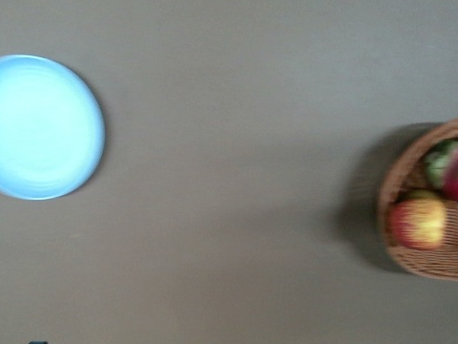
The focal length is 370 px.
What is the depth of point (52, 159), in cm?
55.3
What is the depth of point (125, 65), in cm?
52.7
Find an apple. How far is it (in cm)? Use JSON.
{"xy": [417, 222], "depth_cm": 48.2}
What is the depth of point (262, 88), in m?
0.543
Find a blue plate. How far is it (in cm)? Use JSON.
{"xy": [28, 127], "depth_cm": 54.0}
